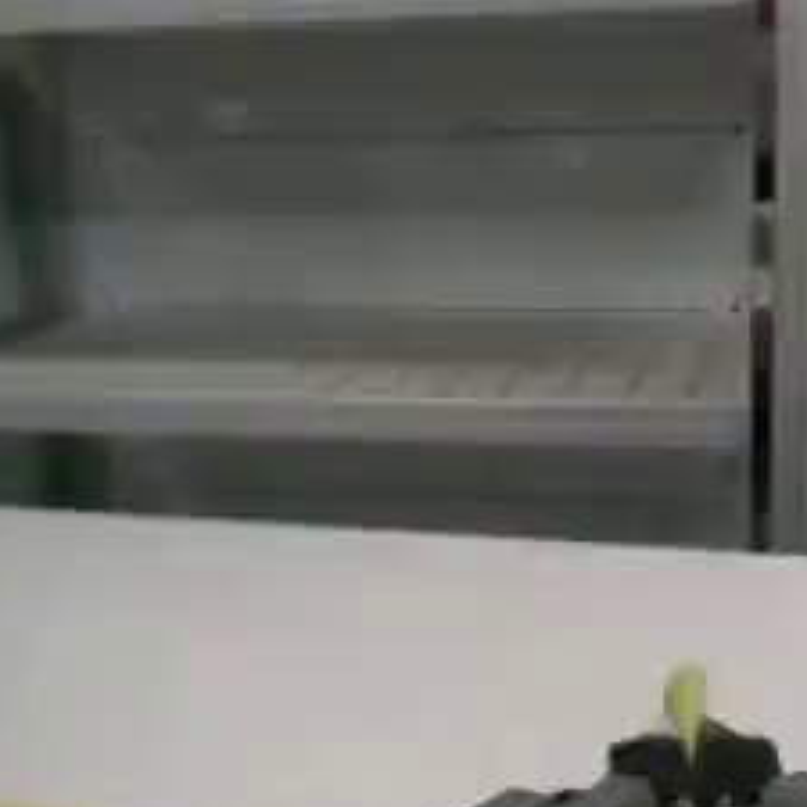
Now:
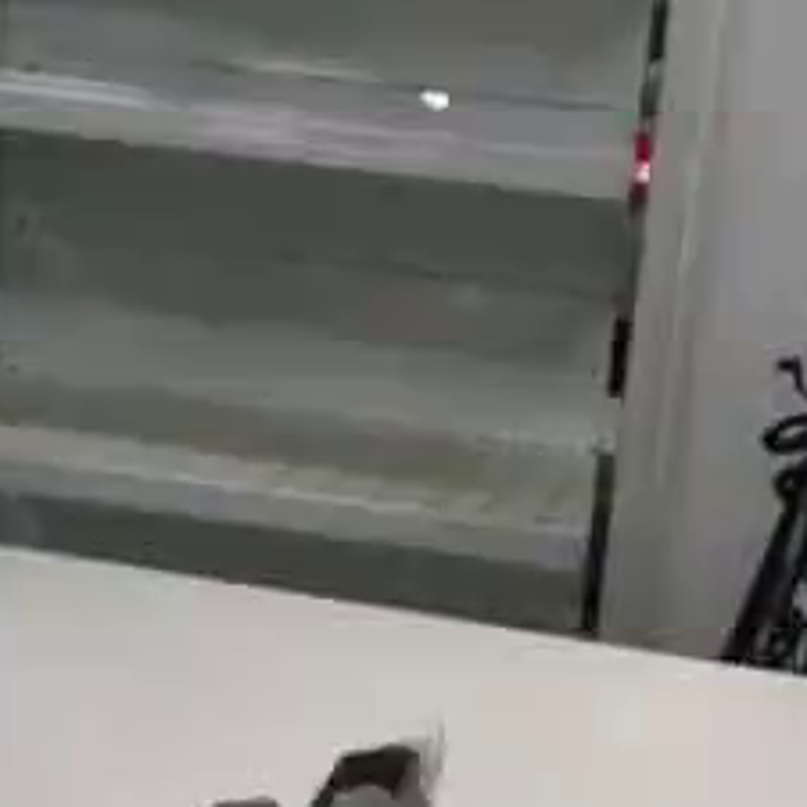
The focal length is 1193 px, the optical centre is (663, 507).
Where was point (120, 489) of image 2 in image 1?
[235, 419]
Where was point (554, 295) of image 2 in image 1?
[674, 137]
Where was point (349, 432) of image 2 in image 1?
[470, 321]
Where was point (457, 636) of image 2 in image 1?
[629, 569]
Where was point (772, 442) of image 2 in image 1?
out of view
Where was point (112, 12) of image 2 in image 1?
out of view
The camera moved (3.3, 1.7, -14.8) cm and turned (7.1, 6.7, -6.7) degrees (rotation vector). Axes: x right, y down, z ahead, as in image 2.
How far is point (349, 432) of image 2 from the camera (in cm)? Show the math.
Match in image 1: (470, 321)
Lens distortion: small
With the camera's turn undone = (470, 321) rotated by (-7.1, -6.7, 6.7) degrees = (342, 438)
Disparity in x = 342 − 349 = -7 px, too small to triangulate
Depth ≈ 148.6 cm
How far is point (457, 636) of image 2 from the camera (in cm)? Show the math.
Match in image 1: (629, 569)
Lens distortion: small
With the camera's turn undone = (629, 569) rotated by (-7.1, -6.7, 6.7) degrees = (471, 707)
Disparity in y = 707 − 636 = 71 px
Pixels from centre = 707 − 507 = 200 px
Depth = (focal length × move down − pixels from centre × move ahead) ÷ disparity = (1193 × 1.7 − 200 × (-14.8)) ÷ 71 = (2028.1 − (-2960)) ÷ 71 = 4988.1 ÷ 71 = 70.3 cm
